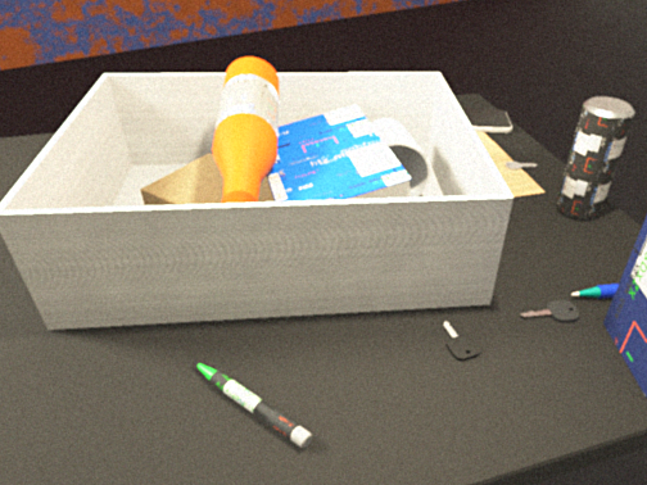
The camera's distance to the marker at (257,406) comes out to 41 centimeters.
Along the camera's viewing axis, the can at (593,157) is 57 centimeters out.
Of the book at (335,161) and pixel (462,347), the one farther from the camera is the book at (335,161).
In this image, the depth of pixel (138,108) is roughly 69 centimeters.
